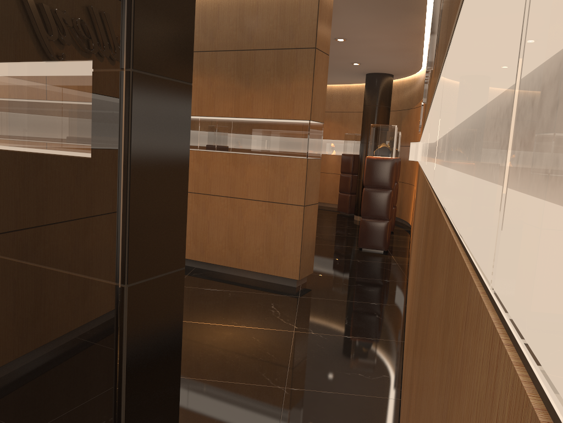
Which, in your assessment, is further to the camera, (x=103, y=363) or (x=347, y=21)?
(x=347, y=21)

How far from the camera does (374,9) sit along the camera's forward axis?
604cm

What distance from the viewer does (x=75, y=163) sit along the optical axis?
66.8 inches

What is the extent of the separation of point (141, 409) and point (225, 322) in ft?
6.78

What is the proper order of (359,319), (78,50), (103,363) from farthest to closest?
(359,319), (103,363), (78,50)

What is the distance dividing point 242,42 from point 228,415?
406 cm

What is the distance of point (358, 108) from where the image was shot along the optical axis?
42.0ft

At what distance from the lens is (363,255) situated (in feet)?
24.4

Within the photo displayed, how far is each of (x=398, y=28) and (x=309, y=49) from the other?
239cm

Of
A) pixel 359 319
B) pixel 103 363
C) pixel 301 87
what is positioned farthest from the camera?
pixel 301 87

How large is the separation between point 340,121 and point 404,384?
442 inches

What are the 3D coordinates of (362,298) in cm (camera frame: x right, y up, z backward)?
(87, -94, -523)

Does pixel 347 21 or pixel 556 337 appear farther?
pixel 347 21

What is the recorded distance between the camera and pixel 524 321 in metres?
0.25

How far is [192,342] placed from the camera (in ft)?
12.5

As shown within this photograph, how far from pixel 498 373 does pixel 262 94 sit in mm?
5328

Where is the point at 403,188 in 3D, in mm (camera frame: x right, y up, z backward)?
(2803, 535, -11172)

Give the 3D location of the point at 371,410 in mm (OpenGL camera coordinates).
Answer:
(552, -1209, -2975)

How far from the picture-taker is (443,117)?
1301 millimetres

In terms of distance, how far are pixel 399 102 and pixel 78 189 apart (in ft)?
35.1

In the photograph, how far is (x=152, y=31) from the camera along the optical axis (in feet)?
6.55

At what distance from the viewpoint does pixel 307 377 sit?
11.0 ft

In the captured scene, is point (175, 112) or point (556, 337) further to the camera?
point (175, 112)
